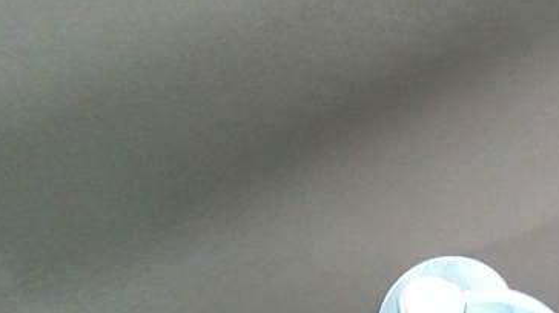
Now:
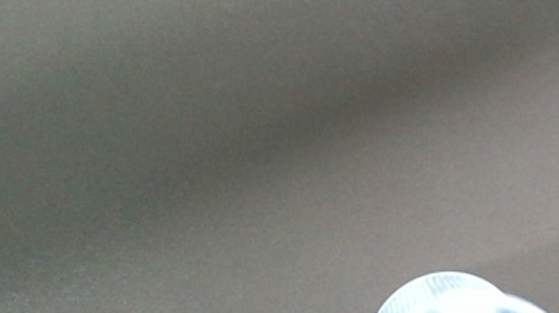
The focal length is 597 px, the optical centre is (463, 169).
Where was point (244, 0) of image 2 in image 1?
[247, 16]
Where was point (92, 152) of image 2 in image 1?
[117, 166]
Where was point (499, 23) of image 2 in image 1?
[484, 28]
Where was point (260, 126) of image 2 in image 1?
[269, 134]
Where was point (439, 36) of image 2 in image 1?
[430, 42]
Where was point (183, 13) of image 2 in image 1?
[190, 30]
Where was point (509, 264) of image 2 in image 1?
[499, 247]
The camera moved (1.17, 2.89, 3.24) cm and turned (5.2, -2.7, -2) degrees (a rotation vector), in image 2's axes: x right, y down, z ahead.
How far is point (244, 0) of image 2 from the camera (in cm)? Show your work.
In image 1: (247, 16)
Lens distortion: small
Without the rotation = (247, 16) rotated by (-5.2, 2.7, 2) degrees = (286, 68)
Parallax in y = 68 − 0 = 68 px
Pixels from centre = 68 − 169 = -101 px
Depth = (focal length × move down − pixels from centre × move ahead) ÷ parallax = (597 × 2.89 − (-101) × 3.24) ÷ 68 = (1725.33 − (-327.24)) ÷ 68 = 2052.57 ÷ 68 = 30.2 cm
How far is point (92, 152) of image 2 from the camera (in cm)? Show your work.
In image 1: (117, 166)
Lens distortion: small
Without the rotation = (117, 166) rotated by (-5.2, 2.7, 2) degrees = (152, 208)
Parallax in x = 152 − 92 = 60 px
Pixels from centre = 152 − 463 = -311 px
Depth = (focal length × move right − pixels from centre × move ahead) ÷ parallax = (597 × 1.17 − (-311) × 3.24) ÷ 60 = (698.49 − (-1007.64)) ÷ 60 = 1706.13 ÷ 60 = 28.4 cm
